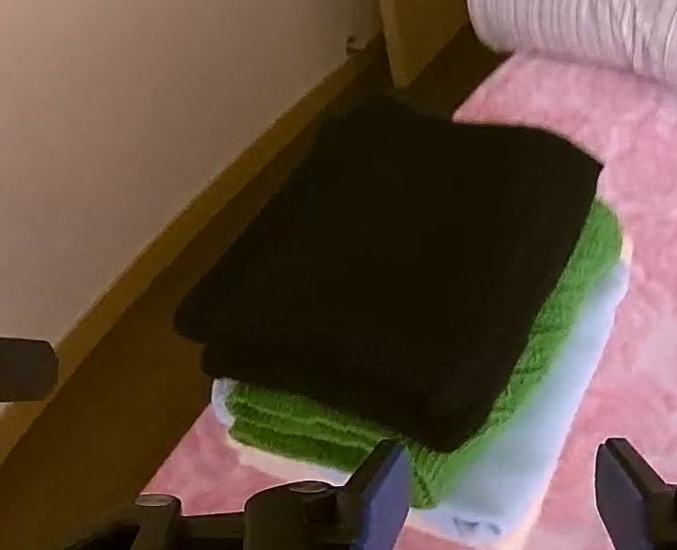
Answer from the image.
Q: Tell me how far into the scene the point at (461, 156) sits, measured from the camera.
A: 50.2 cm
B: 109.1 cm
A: A: 50.2 cm
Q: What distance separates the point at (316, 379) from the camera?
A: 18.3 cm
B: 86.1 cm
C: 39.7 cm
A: C: 39.7 cm
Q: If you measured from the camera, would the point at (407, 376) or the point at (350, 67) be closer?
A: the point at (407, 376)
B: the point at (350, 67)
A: A: the point at (407, 376)
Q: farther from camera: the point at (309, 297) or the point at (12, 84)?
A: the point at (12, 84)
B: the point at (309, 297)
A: A: the point at (12, 84)
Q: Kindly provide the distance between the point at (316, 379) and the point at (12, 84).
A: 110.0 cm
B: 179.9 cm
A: A: 110.0 cm
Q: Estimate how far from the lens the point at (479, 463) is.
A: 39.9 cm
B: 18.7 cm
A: A: 39.9 cm
